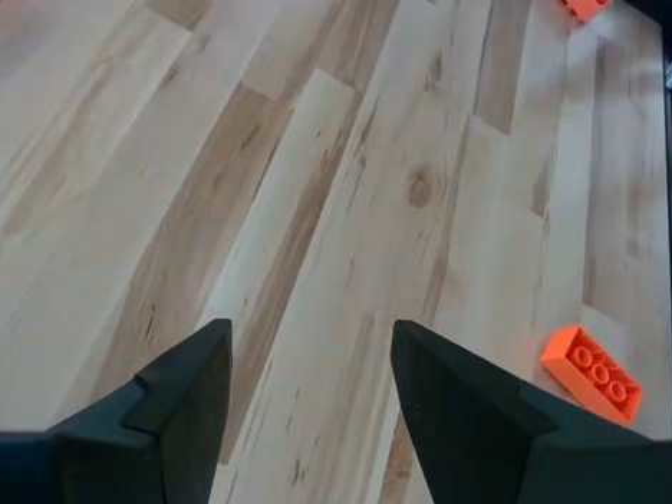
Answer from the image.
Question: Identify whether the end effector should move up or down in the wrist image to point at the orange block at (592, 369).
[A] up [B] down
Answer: [B]

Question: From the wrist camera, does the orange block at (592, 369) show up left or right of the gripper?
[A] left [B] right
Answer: [B]

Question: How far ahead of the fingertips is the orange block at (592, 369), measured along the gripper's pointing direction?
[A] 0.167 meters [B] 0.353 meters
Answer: [A]

